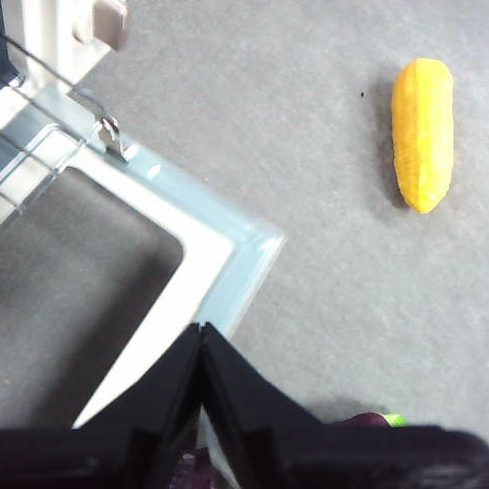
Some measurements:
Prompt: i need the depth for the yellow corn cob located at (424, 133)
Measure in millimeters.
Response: 349 millimeters

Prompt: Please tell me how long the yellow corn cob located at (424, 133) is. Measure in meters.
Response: 0.129 meters

